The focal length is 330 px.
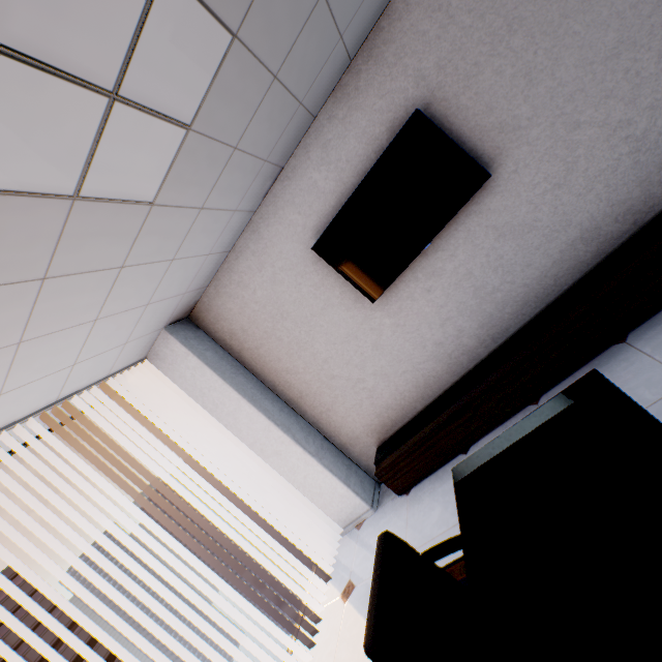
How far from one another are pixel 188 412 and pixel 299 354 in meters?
1.45

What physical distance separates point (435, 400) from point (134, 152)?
3133 mm

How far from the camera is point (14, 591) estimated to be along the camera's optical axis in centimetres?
3956

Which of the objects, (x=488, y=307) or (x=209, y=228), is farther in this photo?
(x=488, y=307)

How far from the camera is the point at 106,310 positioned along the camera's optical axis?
2.43 meters

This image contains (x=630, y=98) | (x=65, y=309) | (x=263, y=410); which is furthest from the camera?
(x=263, y=410)

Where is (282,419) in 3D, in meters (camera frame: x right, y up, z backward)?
(-0.53, -0.98, -3.68)

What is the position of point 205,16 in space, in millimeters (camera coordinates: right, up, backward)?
(-547, 1372, -1441)

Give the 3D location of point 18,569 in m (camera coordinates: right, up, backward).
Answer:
(-38.70, -29.49, -40.94)

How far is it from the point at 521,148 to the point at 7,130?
313cm

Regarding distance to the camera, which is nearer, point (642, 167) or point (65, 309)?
point (65, 309)

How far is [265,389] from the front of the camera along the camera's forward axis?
152 inches

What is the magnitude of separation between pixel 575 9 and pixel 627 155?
1084 mm

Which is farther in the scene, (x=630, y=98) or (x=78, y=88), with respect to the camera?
(x=630, y=98)

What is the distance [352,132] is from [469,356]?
232 centimetres

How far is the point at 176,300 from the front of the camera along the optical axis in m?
3.28

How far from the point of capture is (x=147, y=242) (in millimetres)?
2246

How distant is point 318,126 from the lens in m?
2.95

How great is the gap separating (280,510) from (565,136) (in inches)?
179

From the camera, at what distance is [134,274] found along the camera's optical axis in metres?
2.40

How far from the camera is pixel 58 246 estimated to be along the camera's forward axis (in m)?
1.68

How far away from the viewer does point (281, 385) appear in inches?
152

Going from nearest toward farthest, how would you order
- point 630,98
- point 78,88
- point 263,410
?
point 78,88
point 630,98
point 263,410
